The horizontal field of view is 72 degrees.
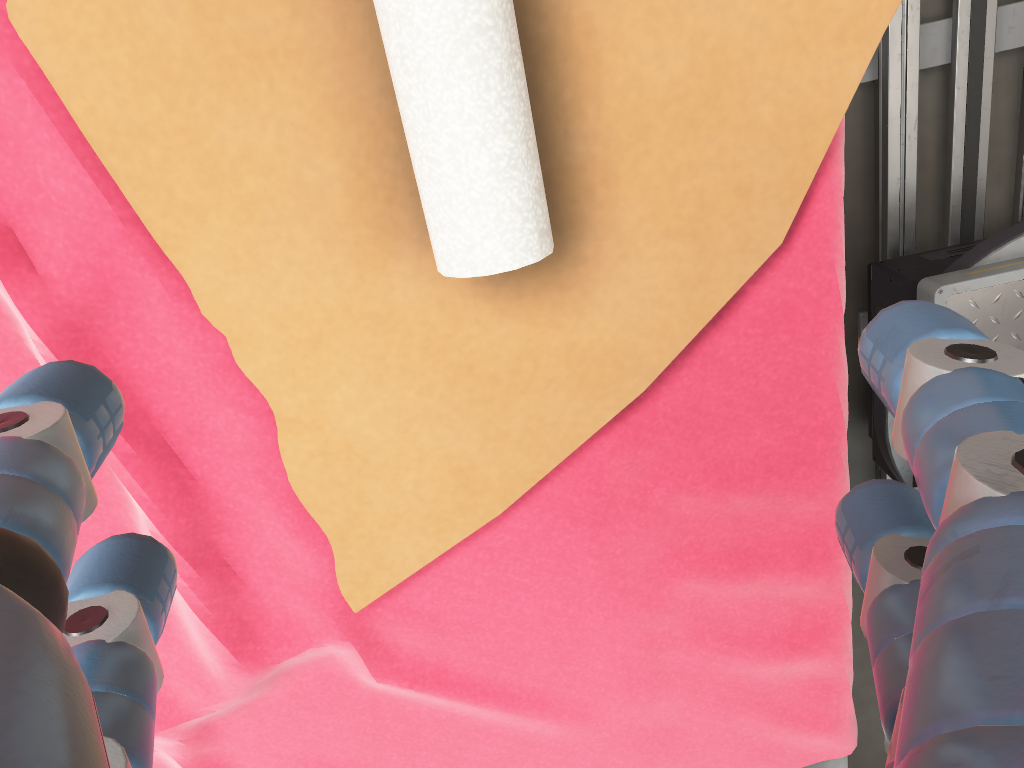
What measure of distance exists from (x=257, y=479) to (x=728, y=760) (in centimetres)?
41.2

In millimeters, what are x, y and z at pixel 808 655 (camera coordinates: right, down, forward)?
(207, 189, 494)

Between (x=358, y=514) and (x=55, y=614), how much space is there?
0.350 meters

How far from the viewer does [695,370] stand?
16.11 inches

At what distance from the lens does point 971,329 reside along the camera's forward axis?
111 mm

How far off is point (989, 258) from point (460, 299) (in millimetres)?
826

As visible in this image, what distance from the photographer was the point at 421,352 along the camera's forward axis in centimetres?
38.1

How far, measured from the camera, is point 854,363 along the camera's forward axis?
3.965 feet

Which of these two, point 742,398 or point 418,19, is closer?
point 418,19

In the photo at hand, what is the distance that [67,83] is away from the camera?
321 mm

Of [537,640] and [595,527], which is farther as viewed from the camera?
[537,640]

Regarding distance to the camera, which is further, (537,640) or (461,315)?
(537,640)

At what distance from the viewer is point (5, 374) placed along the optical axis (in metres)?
0.374

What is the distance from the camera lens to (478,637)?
47.1 centimetres

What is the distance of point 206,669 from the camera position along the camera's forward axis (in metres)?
0.451

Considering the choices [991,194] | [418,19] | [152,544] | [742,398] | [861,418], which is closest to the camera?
[152,544]

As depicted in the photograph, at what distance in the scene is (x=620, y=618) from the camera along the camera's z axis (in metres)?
0.469

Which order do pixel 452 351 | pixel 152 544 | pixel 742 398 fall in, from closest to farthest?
pixel 152 544, pixel 452 351, pixel 742 398

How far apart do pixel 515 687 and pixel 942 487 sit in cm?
45.4

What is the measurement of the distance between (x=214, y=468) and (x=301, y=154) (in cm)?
18.3

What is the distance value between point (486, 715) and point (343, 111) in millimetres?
401

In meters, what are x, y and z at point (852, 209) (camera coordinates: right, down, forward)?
(0.530, -0.272, 1.102)

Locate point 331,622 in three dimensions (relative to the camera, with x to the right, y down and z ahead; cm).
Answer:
(-11.3, 14.9, 44.4)
